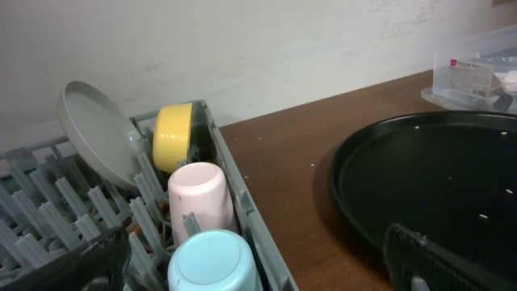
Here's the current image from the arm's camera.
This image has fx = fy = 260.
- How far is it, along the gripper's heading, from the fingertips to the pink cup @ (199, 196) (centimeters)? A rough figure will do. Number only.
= 13
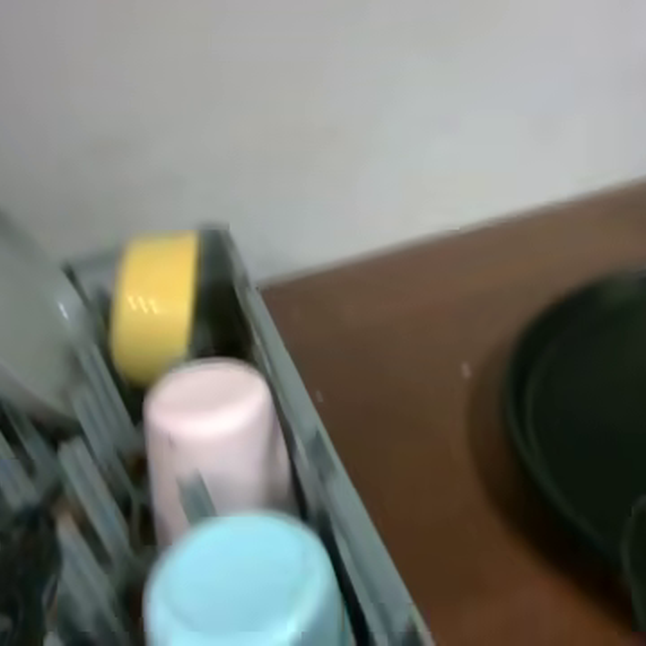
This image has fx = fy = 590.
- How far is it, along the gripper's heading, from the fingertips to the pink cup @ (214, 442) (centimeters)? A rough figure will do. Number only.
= 13
